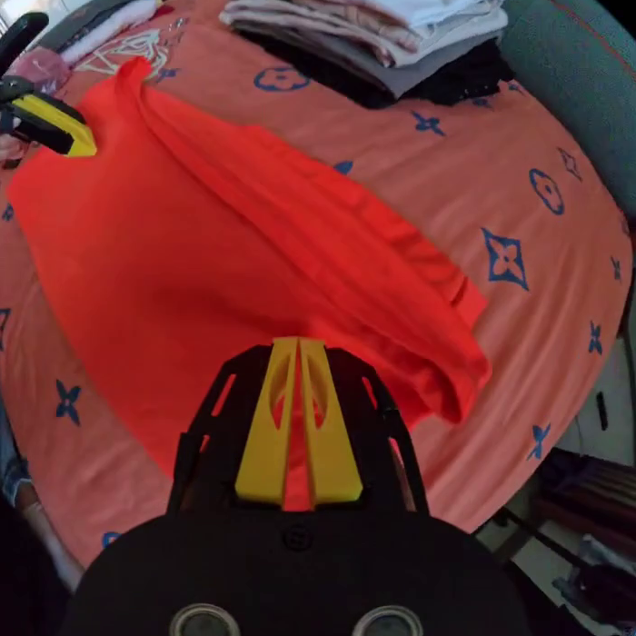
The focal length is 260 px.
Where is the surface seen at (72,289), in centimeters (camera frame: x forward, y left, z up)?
(18.0, 24.3, 3.5)

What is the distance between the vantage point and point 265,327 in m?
0.186

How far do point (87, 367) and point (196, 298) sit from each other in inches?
5.10

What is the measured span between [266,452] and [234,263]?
16.0 cm

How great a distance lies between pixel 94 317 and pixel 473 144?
476 mm

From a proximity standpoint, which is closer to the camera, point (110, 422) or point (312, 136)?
point (110, 422)

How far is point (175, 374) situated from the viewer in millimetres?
176

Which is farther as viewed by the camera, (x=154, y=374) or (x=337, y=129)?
(x=337, y=129)

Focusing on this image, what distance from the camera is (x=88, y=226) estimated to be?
0.191 m

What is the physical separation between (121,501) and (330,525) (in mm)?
246

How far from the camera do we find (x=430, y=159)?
0.245 metres

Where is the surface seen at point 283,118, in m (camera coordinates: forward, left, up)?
(0.242, 0.031, 0.228)

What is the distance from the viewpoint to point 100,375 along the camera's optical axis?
170 mm

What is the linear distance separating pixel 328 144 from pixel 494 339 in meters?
0.251

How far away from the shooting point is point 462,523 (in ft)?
0.575

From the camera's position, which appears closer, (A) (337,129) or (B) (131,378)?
(B) (131,378)

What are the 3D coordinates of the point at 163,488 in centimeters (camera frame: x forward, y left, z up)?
(15.9, 12.8, -14.3)

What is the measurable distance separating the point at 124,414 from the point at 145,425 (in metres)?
0.023

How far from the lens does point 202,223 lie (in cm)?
19.7

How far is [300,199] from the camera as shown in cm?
19.6

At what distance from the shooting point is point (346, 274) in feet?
0.614
